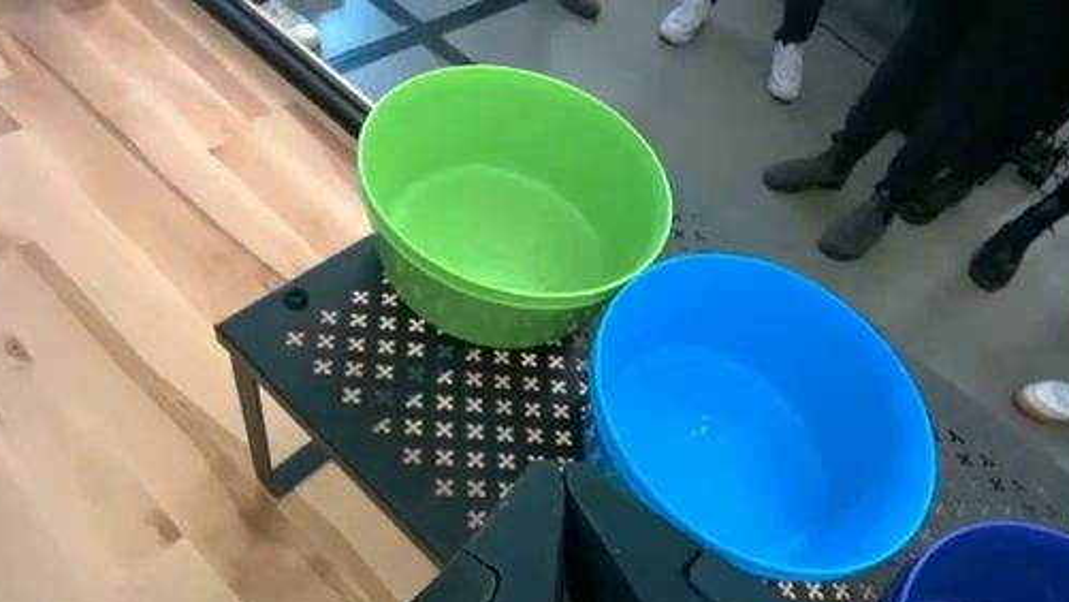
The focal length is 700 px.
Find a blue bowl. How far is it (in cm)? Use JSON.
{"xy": [760, 417], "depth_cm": 27.4}
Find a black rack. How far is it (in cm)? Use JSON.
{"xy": [453, 406], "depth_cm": 26.0}
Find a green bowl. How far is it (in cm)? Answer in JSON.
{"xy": [515, 203], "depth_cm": 30.9}
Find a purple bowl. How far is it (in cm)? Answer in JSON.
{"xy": [1029, 588], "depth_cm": 25.3}
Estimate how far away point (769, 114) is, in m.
2.186
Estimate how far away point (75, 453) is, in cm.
37.1
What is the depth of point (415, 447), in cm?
24.8
